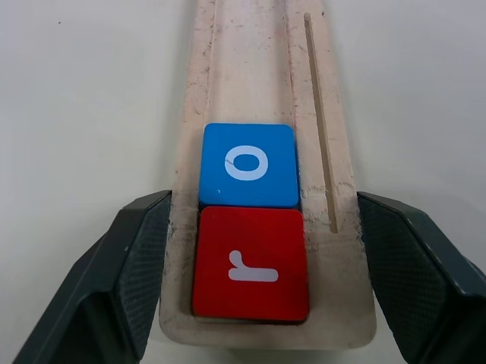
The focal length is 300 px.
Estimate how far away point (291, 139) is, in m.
0.104
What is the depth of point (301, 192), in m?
0.099
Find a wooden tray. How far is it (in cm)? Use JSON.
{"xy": [262, 66], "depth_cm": 12.8}
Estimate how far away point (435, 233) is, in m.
0.067
